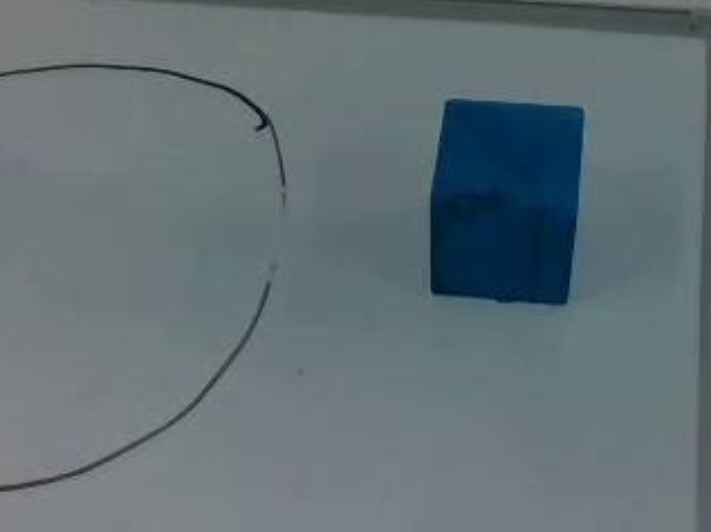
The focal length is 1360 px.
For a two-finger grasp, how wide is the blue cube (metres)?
0.05 metres
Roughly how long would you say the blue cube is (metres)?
0.07 metres
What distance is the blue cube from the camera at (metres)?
0.46 metres
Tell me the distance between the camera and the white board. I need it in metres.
0.50 metres
